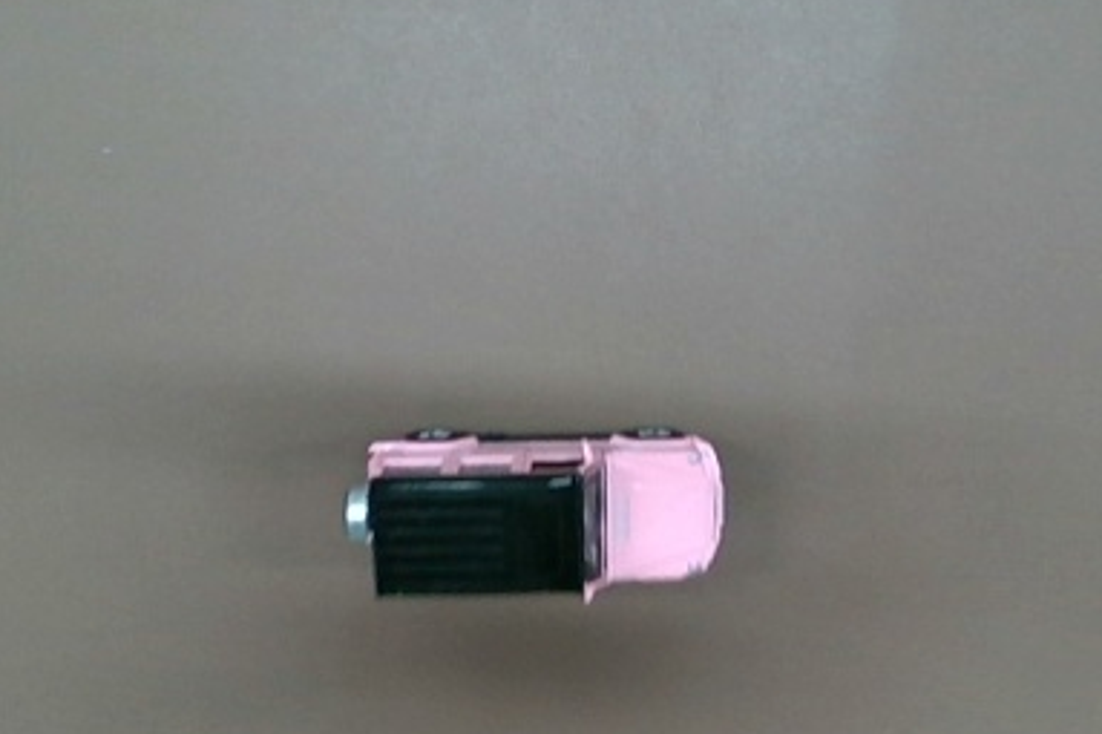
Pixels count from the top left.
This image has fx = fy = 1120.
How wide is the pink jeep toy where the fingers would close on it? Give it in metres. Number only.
0.06

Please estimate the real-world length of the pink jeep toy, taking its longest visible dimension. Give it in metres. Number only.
0.13

